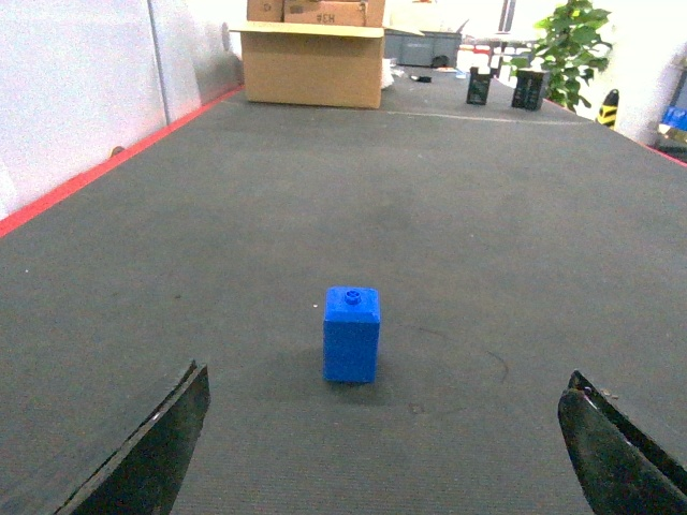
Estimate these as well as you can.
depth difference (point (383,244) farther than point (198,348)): 8 inches
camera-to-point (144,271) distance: 20 inches
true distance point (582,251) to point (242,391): 20 inches
